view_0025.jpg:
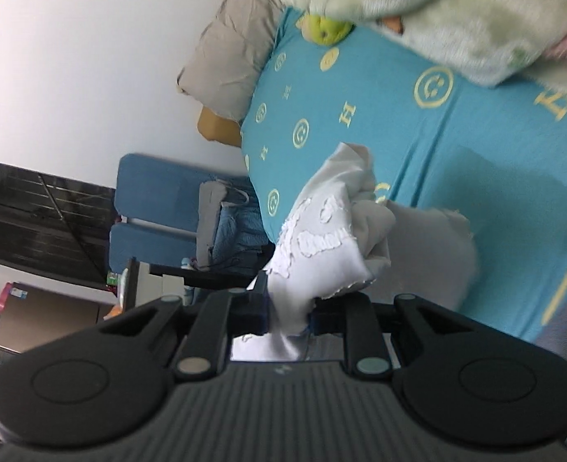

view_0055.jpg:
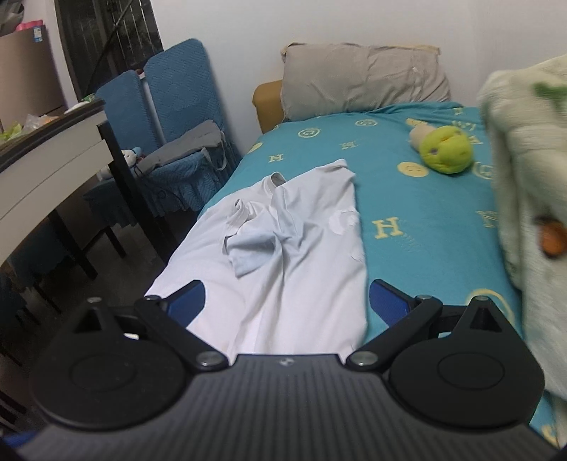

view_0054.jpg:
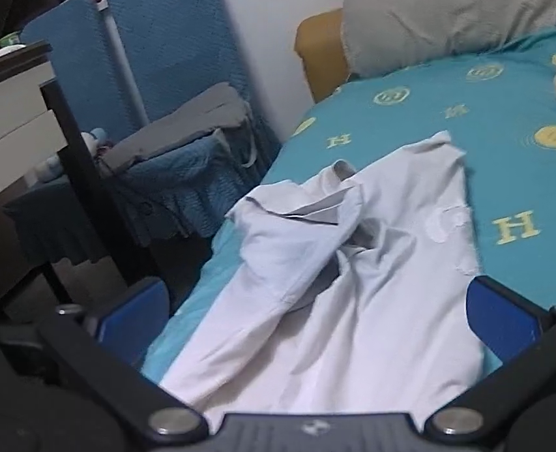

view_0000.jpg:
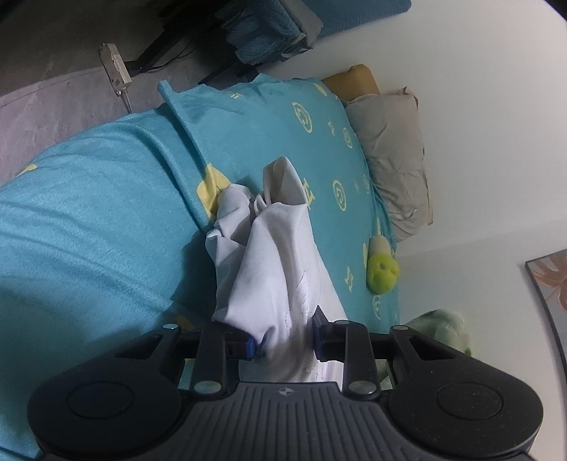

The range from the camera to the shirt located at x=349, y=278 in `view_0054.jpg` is 0.423 metres.
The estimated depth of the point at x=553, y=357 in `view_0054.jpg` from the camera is 0.071 metres.
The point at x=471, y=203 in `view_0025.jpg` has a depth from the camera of 0.299 metres.
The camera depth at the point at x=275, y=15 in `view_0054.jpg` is 1.277 metres.
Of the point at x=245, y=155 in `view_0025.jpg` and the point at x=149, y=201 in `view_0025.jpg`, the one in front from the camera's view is the point at x=245, y=155 in `view_0025.jpg`.
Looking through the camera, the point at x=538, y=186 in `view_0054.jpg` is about 0.479 metres away.
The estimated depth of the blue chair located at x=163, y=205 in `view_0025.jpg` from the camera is 1.517 metres.
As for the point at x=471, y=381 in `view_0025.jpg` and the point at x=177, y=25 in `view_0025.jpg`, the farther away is the point at x=177, y=25 in `view_0025.jpg`.
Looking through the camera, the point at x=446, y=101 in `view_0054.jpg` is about 0.805 metres away.
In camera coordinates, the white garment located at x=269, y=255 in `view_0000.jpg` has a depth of 0.130 metres.
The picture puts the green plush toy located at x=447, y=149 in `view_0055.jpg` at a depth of 0.474 metres.
